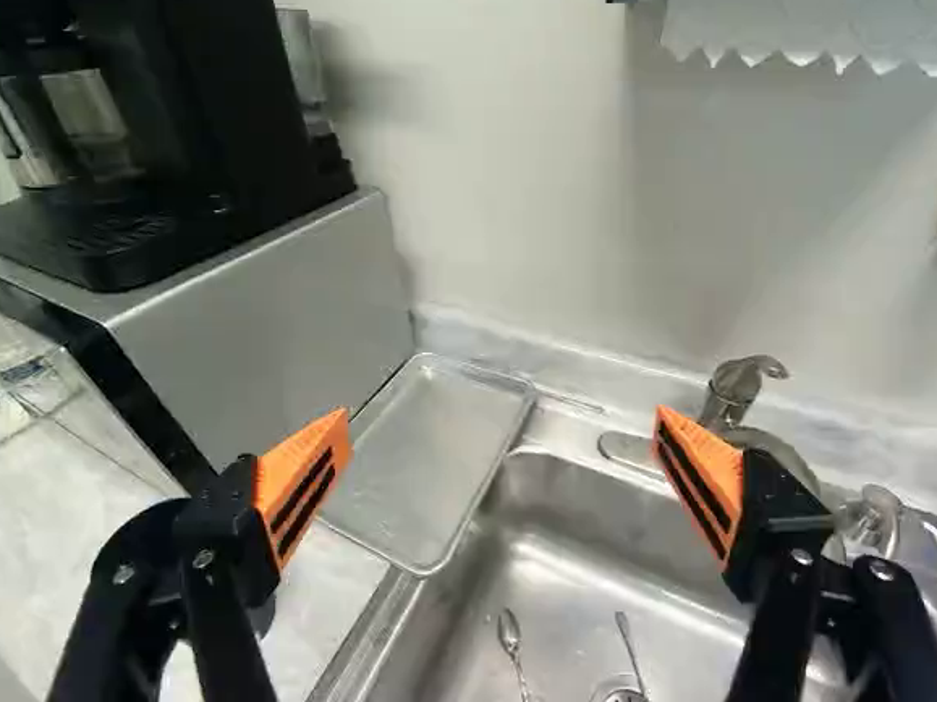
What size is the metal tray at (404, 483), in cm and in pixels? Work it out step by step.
True size ≈ 31.8 cm
Edge pixels: (369, 548), (469, 365)
Apparent size = √((469 − 369)² + (548 − 365)²) = 209 px
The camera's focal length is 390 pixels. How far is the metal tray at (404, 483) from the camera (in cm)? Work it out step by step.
Depth = focal length × true size / apparent size = 390 × 31.8 / 209 = 59.3 cm
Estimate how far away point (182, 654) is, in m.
0.378
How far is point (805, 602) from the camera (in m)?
0.092
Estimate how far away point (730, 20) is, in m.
0.212
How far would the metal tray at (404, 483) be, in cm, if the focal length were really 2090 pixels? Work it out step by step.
Depth = focal length × true size / apparent size = 2090 × 31.8 / 209 = 318.0 cm
